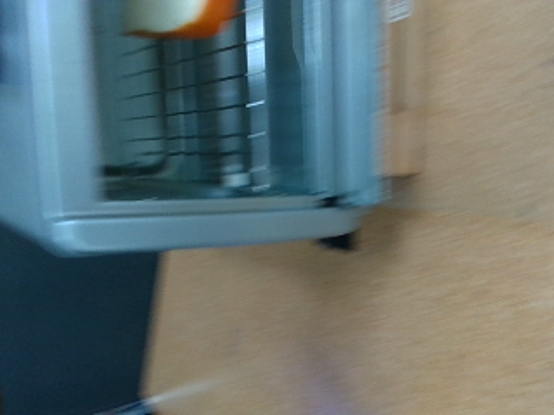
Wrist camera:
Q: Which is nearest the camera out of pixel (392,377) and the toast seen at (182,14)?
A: The toast seen at (182,14)
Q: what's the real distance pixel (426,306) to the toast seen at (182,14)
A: 10.3 inches
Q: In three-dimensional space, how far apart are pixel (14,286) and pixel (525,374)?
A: 23.4 inches
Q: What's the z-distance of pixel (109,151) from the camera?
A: 18.9 inches
